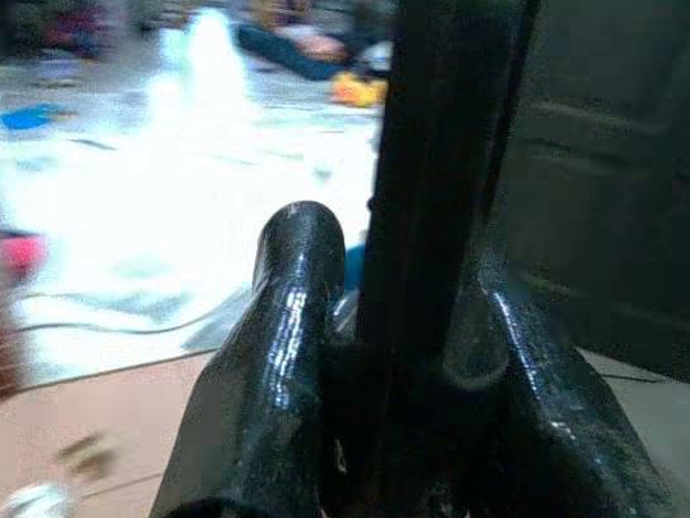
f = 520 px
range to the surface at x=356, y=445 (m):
0.063
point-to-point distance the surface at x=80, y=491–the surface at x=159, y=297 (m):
0.492
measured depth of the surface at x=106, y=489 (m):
0.878
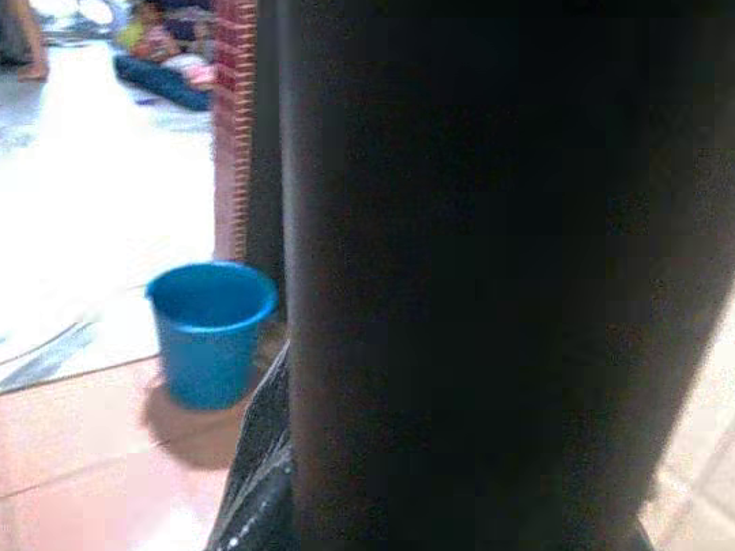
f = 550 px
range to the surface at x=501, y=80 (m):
0.048
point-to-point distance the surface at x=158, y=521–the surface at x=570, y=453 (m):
1.016
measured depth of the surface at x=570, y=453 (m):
0.069
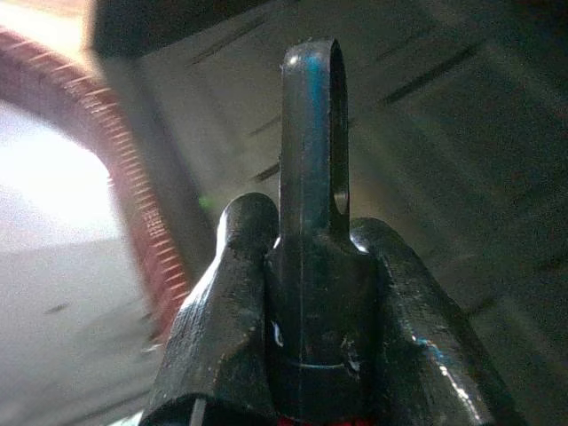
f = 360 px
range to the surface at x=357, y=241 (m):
0.078
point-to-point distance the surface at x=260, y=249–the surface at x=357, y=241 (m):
0.021
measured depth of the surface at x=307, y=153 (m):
0.067
